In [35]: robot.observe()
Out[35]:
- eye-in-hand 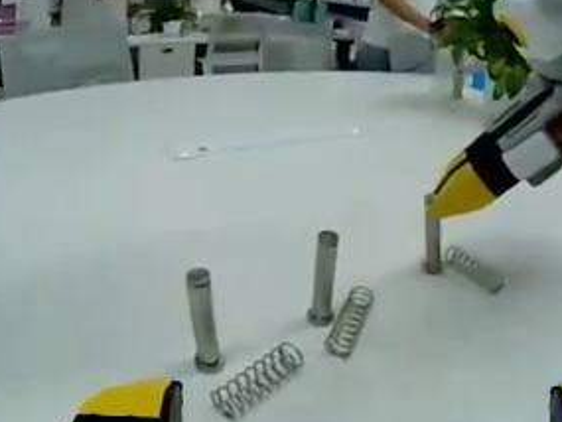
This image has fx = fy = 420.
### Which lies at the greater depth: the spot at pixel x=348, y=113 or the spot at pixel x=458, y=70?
spot at pixel x=458, y=70

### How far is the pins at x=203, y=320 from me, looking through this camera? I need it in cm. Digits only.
19.5

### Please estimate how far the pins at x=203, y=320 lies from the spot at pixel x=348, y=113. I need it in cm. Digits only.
63.6

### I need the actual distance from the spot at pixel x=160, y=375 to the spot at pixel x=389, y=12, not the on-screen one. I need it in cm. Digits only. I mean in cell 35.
158.0

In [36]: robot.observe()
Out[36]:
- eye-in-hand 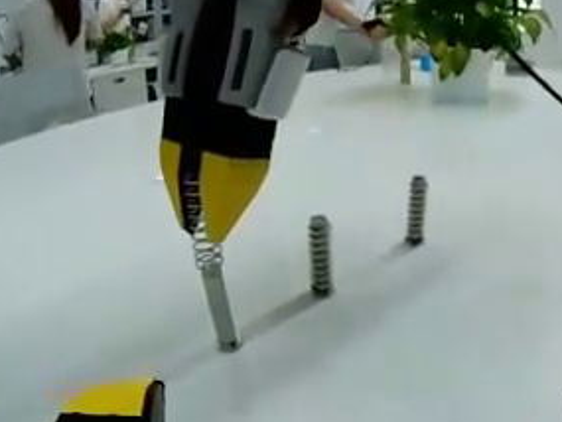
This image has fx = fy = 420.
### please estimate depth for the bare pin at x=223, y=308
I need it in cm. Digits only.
23.6

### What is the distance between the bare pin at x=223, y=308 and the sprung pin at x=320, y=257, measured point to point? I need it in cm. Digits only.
7.6

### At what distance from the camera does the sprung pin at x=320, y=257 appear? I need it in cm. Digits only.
27.6

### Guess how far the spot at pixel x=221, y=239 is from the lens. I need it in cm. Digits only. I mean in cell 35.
33.3

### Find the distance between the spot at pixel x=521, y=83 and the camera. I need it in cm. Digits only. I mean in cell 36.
114.4

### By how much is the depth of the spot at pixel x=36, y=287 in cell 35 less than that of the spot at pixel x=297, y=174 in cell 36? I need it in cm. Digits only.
25.1

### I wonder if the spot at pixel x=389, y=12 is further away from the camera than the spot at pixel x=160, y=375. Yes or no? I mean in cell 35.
yes

